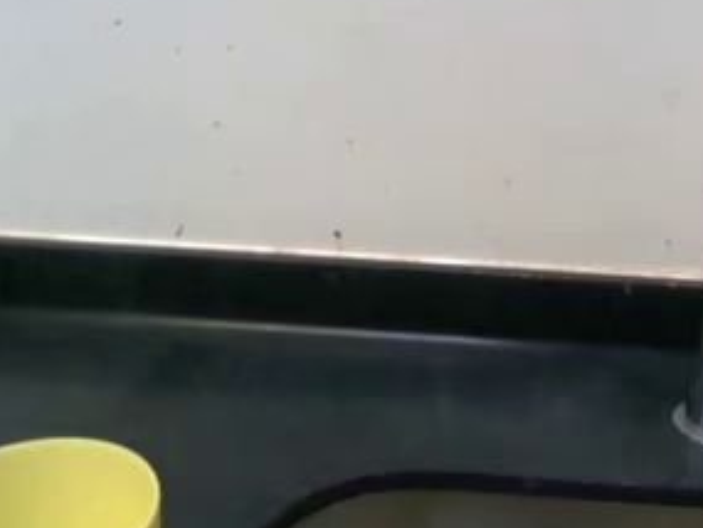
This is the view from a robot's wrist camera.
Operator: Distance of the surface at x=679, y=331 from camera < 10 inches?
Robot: Nope
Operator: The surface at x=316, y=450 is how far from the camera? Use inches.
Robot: Estimated at 15.6 inches.
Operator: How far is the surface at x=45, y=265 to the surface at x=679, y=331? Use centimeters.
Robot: Roughly 39.7 centimeters in a straight line.
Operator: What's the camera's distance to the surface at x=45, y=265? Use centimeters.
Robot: Its depth is about 53.8 centimeters.
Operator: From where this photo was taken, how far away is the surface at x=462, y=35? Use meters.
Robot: Somewhere near 0.451 meters.
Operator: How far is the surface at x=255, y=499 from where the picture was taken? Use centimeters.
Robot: Close to 36.4 centimeters.
